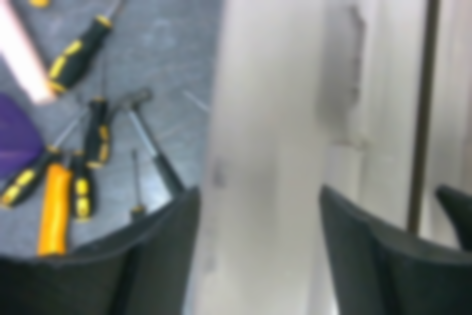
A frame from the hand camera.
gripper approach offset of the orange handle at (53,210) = 8.7 cm.
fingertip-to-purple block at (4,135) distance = 31.9 cm.
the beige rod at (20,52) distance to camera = 32.4 cm.
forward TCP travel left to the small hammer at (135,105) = 20.5 cm.
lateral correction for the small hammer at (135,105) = Left.
